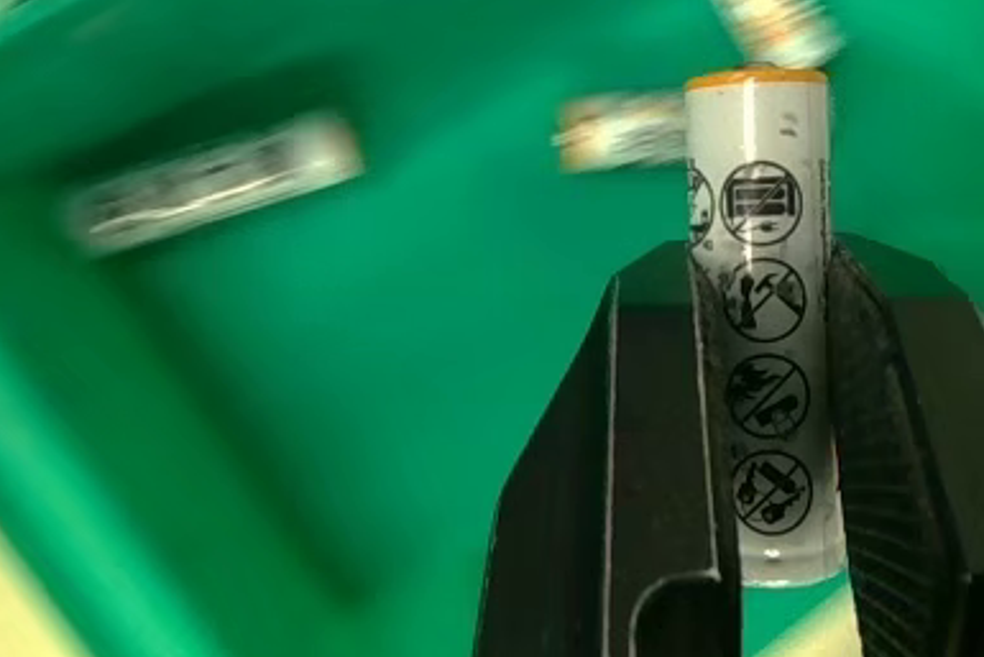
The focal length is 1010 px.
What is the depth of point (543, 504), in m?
0.064
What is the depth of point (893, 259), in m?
0.089
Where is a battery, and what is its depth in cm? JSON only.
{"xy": [760, 121], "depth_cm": 9.1}
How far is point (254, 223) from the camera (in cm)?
18.6
